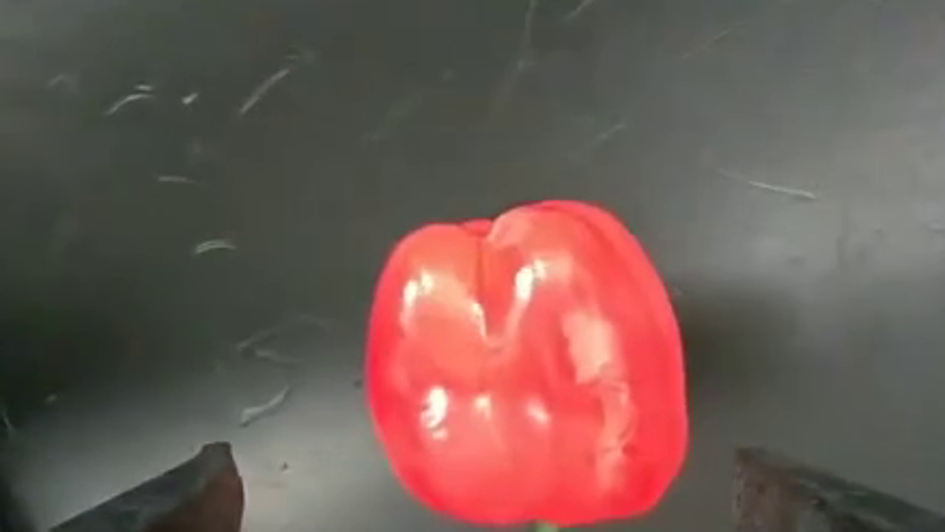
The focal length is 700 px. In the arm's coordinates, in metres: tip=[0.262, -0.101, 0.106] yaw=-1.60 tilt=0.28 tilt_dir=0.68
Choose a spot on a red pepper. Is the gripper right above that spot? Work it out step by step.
Red pepper: pixel (528, 365)
Going straight down, the gripper lands at: (511, 415)
Gap right in the image ≈ 0.003 m
Gap up in the image ≈ 0.010 m
Image right, in the arm's axes = (cos(yaw), sin(yaw)) = (cos(-1.60), sin(-1.60)) = (-0.029, -1.000)
Image up, in the arm's axes = (-sin(yaw), cos(yaw)) = (1.000, -0.029)
Move = gap right × image right + gap up × image up = 0.003 × (-0.029, -1.000) + 0.010 × (1.000, -0.029) = (0.010, -0.003) m
New position = tip + move = (0.262, -0.101) + (0.010, -0.003) = (0.272, -0.104) m
Distance to move = √(0.010² + (-0.003)²) = 0.010 m
Lined up (within 0.02 m)? 0.010 < 0.02, so yes
